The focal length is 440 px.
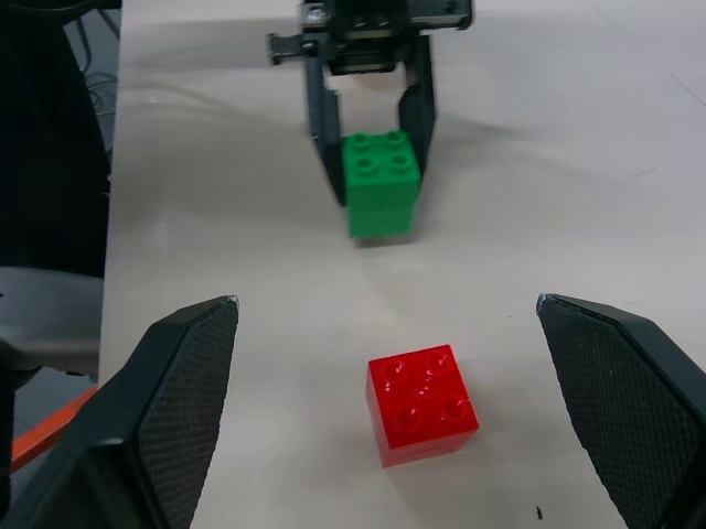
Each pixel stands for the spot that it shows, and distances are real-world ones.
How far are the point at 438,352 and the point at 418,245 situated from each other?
77 millimetres

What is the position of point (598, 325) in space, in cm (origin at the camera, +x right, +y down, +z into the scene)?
(4.5, 1.1, 7.9)

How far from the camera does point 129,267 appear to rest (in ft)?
0.695

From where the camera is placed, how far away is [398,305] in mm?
197

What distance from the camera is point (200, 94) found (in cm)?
29.0

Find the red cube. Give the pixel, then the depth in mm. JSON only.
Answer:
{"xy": [423, 401], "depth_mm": 143}

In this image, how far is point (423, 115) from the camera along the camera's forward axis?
0.635ft

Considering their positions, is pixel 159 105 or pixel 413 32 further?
pixel 159 105

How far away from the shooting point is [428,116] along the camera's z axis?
0.638 feet

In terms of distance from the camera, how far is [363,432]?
0.165 metres

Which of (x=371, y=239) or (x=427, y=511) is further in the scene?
(x=371, y=239)

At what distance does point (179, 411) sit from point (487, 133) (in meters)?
0.242

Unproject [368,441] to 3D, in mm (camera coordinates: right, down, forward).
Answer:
(8, 66, 163)

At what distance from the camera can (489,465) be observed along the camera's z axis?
15.3cm

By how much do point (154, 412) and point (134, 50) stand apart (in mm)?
344

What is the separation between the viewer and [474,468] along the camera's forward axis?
0.504ft

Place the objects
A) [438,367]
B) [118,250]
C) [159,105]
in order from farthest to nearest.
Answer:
[159,105] → [118,250] → [438,367]

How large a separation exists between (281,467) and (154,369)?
107 millimetres
